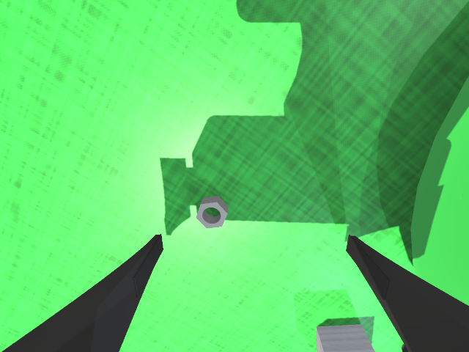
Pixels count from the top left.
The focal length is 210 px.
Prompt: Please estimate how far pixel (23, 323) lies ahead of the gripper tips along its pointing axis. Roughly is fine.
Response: 17 mm.

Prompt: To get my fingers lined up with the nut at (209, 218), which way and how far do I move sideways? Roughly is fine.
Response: 27 mm to the left.

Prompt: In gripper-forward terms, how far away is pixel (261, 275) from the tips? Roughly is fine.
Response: 9 mm.

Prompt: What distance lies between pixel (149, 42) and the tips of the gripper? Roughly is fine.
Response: 118 mm.

